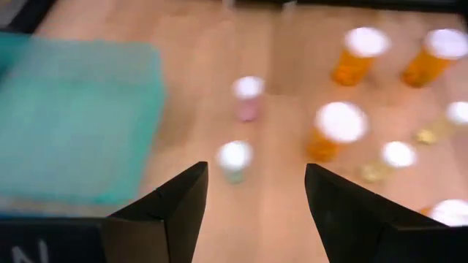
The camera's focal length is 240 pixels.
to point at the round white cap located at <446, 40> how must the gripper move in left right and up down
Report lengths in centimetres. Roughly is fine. 25 cm to the right; 7 cm up
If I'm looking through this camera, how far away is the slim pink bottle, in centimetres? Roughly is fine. approximately 27 cm
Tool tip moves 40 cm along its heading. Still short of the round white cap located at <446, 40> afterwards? nope
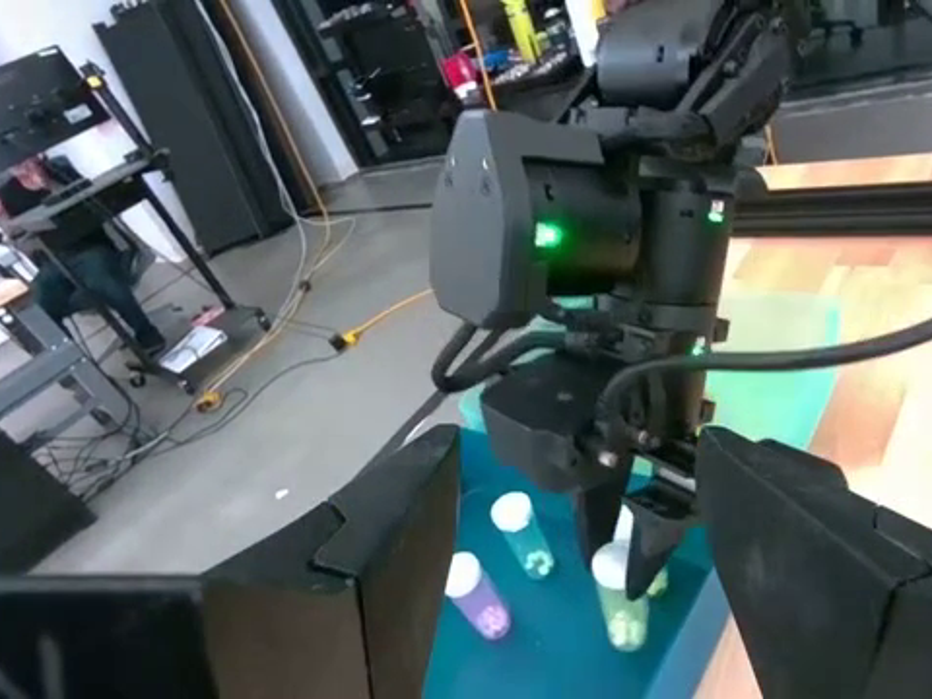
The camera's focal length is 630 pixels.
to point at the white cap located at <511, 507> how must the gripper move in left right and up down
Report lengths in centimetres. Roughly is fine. 2 cm to the left; 18 cm down
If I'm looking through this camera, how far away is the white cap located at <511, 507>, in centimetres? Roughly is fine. approximately 41 cm
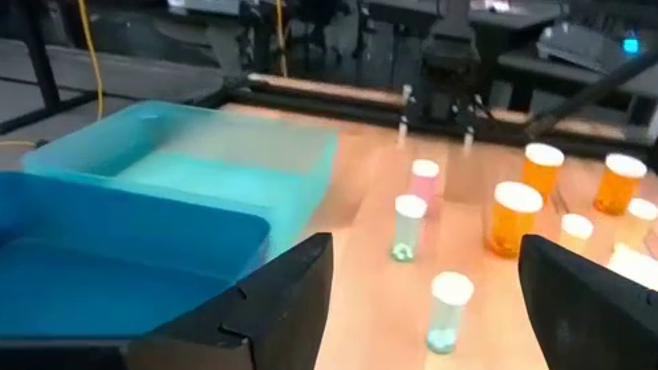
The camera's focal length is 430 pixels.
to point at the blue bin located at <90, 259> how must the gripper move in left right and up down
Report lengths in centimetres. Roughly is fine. 28 cm to the left; 14 cm down
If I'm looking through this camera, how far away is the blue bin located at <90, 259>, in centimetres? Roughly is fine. approximately 38 cm
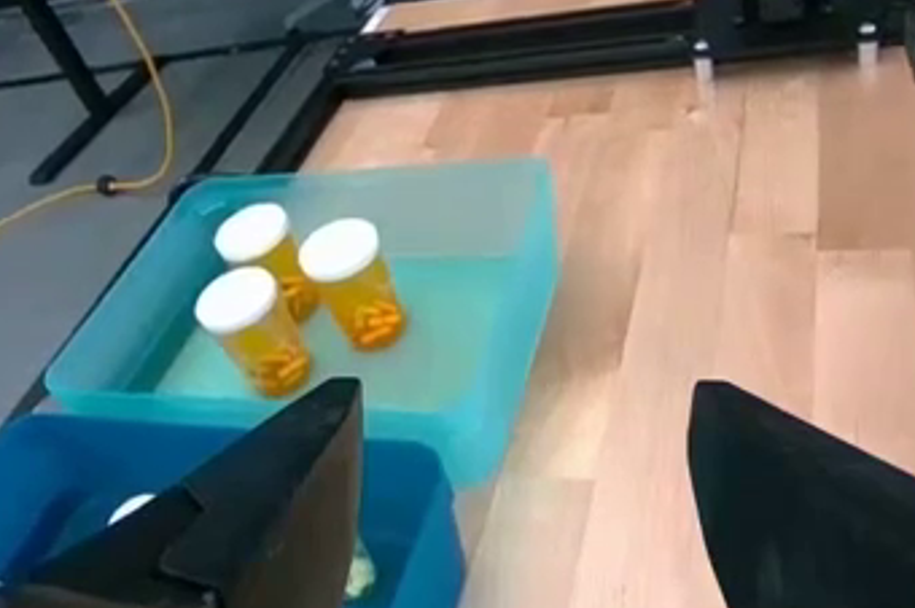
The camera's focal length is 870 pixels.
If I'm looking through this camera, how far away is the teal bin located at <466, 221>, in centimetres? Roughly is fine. approximately 53 cm
